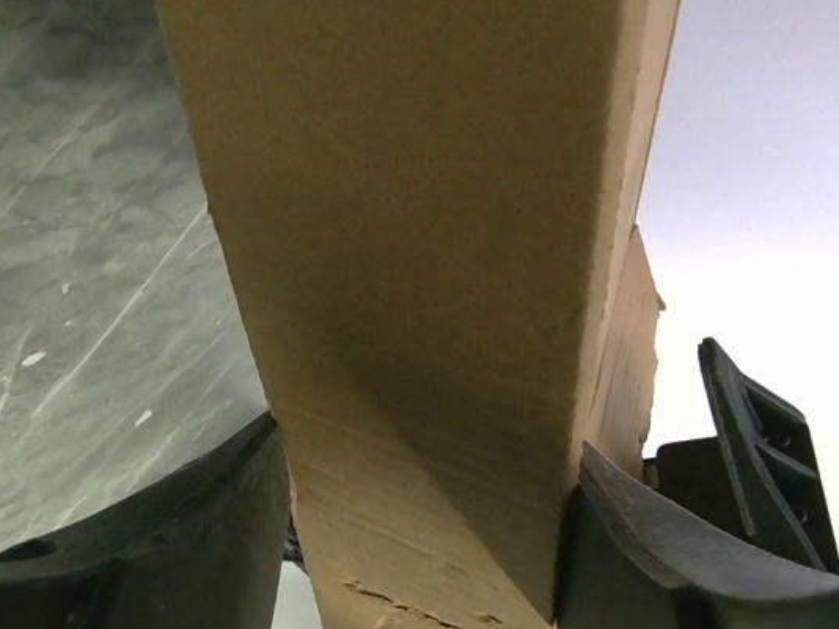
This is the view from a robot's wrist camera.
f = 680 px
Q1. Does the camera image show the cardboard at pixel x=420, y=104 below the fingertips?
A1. no

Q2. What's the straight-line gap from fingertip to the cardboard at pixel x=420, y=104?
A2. 3.4 in

